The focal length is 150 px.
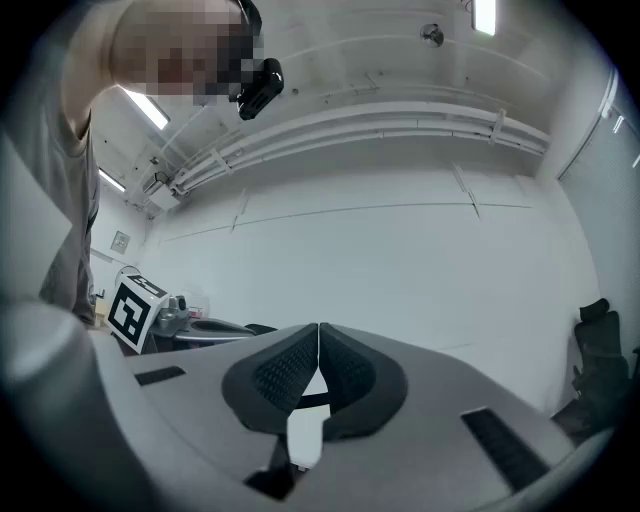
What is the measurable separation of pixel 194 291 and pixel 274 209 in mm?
1323

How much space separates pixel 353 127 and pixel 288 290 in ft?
4.549

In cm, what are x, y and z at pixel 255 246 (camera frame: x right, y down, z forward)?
(-61.6, -6.1, 135.4)

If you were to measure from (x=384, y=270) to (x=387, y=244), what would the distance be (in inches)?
7.58

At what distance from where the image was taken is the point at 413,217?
3.401 feet

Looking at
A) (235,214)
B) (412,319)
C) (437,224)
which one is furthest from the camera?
(235,214)

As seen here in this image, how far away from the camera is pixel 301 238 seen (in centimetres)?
123.9

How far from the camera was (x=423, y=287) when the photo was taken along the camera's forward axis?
2.805 feet

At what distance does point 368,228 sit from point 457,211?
2.517ft

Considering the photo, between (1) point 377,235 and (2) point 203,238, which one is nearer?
(1) point 377,235

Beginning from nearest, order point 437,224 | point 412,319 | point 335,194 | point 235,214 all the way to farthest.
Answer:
point 412,319 → point 437,224 → point 335,194 → point 235,214

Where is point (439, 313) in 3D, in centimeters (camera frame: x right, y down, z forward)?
(74.1, 37.9, 76.7)

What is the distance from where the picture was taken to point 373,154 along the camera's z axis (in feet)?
4.558

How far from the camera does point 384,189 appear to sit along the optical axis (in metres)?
1.196

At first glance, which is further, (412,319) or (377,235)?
(377,235)

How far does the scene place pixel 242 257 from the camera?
1356 millimetres

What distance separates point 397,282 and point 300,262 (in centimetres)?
71.4

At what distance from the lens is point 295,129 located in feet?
3.601

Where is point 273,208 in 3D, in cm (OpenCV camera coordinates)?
(-48.4, -45.4, 146.9)

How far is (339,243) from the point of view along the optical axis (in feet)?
3.706

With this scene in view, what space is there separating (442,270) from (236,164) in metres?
2.140

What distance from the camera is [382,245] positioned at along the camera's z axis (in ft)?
3.388

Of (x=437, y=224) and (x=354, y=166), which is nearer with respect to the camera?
(x=437, y=224)
